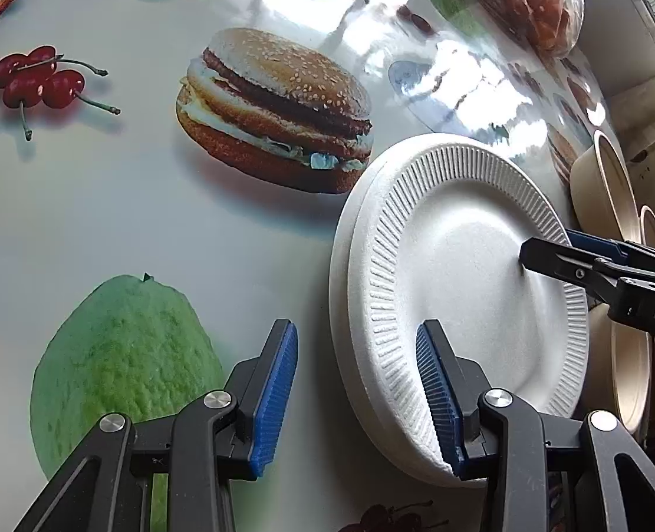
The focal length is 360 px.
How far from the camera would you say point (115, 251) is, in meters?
The depth is 0.108 m.
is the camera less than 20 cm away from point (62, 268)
yes
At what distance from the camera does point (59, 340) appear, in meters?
It's about 0.093 m away.
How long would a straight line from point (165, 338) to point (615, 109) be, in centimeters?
approx 100.8 cm
